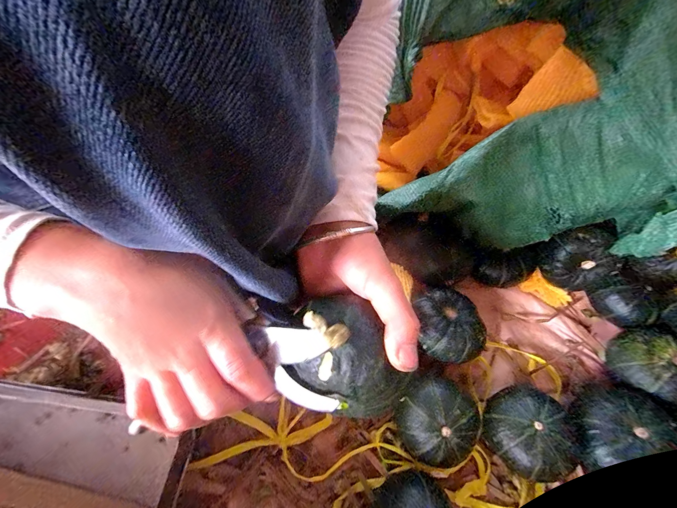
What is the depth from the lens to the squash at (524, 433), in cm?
32.8
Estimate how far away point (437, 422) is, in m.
0.306
